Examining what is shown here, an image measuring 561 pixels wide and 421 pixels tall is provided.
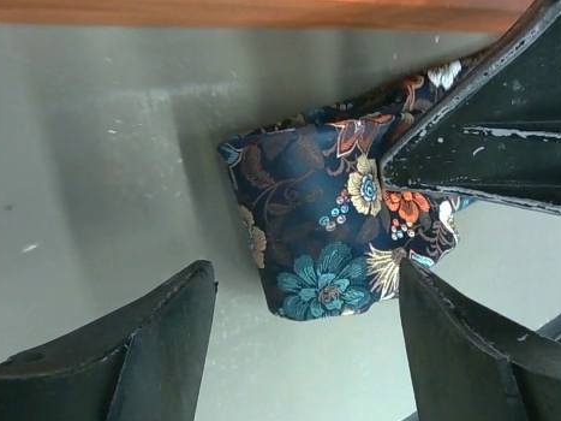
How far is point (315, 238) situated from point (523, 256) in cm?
19.3

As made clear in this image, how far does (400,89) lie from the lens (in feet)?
0.68

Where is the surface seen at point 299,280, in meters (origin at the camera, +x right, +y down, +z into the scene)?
(0.007, 0.024, 0.164)

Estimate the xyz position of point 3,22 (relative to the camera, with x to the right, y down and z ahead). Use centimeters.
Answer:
(-7.7, -5.2, 13.3)

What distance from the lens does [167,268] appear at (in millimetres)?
169

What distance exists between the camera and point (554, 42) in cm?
12.6

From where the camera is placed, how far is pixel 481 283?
0.27 metres

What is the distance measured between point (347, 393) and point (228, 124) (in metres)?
0.14

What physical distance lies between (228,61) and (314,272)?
81mm

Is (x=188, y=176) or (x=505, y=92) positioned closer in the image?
(x=505, y=92)

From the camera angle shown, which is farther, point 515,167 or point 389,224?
point 389,224

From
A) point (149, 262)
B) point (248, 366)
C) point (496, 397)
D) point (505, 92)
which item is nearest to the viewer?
point (496, 397)

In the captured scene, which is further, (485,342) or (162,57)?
(162,57)

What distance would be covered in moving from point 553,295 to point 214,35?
0.947ft

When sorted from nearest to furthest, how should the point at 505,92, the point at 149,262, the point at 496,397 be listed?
1. the point at 496,397
2. the point at 505,92
3. the point at 149,262

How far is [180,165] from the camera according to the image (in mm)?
166

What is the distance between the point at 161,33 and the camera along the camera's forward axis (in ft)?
0.51

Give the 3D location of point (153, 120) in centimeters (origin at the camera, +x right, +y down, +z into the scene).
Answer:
(-4.3, -3.0, 15.9)

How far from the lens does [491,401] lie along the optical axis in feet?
0.24

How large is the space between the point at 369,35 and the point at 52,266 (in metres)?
0.15

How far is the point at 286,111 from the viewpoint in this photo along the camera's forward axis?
18.6cm

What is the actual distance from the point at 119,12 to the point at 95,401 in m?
0.10

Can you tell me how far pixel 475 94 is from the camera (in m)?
0.14
